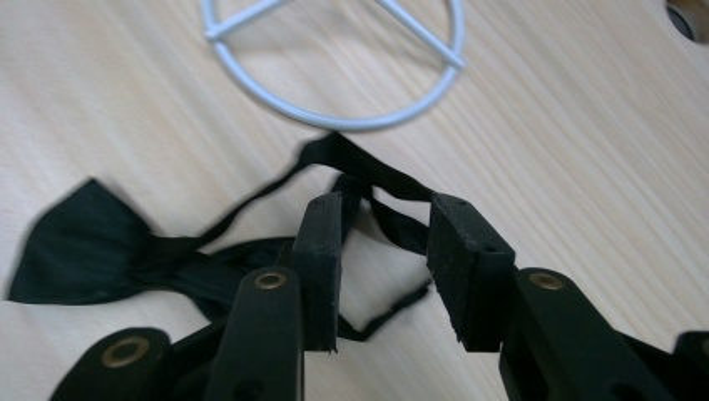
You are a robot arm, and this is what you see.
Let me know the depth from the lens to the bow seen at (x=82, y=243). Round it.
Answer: Close to 13 cm.
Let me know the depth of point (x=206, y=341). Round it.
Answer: Close to 7 cm.
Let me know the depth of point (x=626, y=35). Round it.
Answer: Close to 23 cm.
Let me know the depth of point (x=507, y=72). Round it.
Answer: Close to 20 cm.
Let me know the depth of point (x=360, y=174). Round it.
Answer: Close to 17 cm.
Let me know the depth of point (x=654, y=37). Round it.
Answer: Close to 24 cm.
